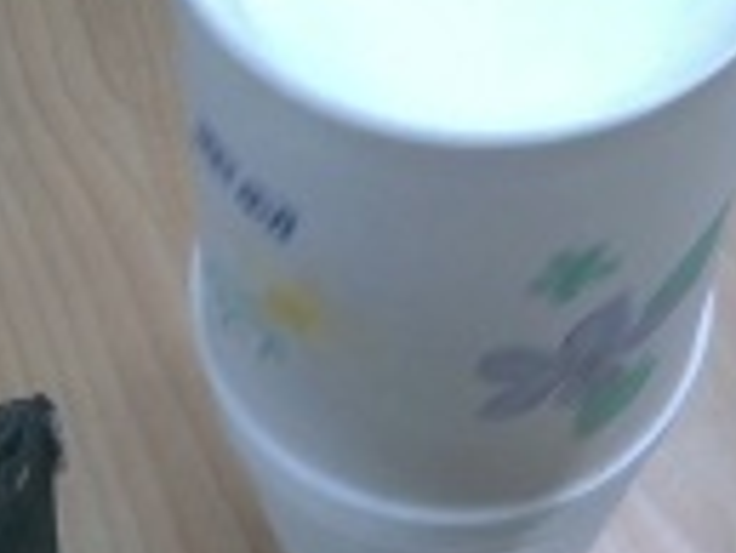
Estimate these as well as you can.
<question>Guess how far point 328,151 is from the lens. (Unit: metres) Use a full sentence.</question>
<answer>Judging by eye, point 328,151 is 0.107 m from the camera.</answer>
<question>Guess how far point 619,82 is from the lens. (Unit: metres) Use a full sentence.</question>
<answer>Judging by eye, point 619,82 is 0.105 m from the camera.</answer>
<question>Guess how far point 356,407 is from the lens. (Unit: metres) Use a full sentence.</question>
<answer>Judging by eye, point 356,407 is 0.144 m from the camera.</answer>
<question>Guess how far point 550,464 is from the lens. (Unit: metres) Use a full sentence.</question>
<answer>Judging by eye, point 550,464 is 0.154 m from the camera.</answer>
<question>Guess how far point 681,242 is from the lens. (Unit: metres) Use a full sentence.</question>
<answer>Judging by eye, point 681,242 is 0.126 m from the camera.</answer>
